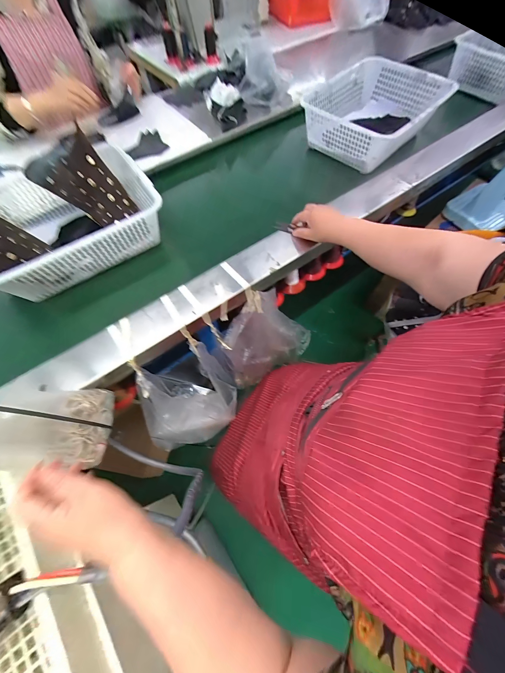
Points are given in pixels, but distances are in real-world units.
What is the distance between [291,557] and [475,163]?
1.253 metres

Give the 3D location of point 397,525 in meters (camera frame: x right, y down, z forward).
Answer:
(0.093, 0.121, 0.157)

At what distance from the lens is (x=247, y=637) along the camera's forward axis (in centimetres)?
20.9

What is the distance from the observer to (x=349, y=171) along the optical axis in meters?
0.735

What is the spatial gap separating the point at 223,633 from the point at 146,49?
170.9cm

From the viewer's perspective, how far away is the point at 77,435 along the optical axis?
1.275ft

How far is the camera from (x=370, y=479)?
18.2 centimetres

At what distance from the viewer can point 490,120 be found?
0.759 meters

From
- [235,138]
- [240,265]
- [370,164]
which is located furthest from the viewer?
[235,138]

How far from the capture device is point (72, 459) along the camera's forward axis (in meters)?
0.380

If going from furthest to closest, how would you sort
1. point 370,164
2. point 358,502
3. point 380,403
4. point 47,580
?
1. point 370,164
2. point 47,580
3. point 380,403
4. point 358,502

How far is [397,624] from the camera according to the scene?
0.131 metres

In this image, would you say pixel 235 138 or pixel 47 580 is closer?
pixel 47 580

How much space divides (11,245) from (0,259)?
0.032m

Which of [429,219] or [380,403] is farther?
[429,219]

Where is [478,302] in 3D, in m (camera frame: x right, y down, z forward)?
(0.224, -0.034, 0.245)

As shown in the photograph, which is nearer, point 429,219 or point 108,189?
point 108,189

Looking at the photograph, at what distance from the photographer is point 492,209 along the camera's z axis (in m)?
0.899

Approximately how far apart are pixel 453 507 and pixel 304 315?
117.0 cm

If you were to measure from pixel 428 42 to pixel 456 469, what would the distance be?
1866 millimetres

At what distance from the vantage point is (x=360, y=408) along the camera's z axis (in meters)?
0.231

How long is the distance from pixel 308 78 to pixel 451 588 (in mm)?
1595

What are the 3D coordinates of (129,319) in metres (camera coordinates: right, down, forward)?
(-0.248, -0.034, 0.497)
